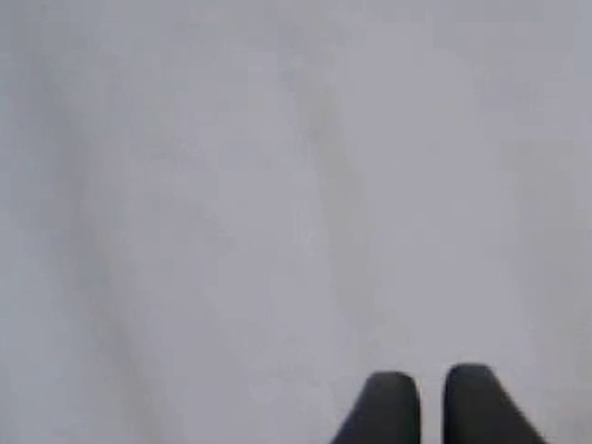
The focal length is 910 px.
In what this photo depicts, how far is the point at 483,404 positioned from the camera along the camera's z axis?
0.102m

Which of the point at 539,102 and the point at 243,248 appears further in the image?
the point at 243,248

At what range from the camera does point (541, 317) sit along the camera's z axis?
0.681 meters

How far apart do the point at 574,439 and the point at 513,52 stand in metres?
0.306

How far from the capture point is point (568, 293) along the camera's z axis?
673mm

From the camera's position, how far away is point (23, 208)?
27.93 inches

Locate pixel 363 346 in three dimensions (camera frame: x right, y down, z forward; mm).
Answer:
(52, 97, 705)

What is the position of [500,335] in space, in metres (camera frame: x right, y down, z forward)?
(0.157, 0.088, 0.688)

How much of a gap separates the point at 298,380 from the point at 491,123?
25.0 centimetres

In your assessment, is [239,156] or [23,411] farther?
[23,411]

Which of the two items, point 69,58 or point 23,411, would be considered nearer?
point 69,58

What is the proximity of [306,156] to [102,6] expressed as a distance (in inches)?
6.93

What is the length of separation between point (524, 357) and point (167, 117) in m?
0.325

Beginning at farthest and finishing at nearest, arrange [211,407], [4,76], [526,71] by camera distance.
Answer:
1. [211,407]
2. [4,76]
3. [526,71]

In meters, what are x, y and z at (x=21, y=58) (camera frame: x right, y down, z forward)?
(-0.194, -0.117, 0.679)

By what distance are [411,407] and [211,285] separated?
613mm

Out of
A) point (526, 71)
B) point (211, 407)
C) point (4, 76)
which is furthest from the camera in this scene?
point (211, 407)

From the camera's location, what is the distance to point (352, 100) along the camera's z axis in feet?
2.161

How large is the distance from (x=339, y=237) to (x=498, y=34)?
189 mm

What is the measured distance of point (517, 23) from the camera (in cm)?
63.0

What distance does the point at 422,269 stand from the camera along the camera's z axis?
0.683 metres

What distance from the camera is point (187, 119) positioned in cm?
67.7

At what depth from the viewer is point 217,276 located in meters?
0.706
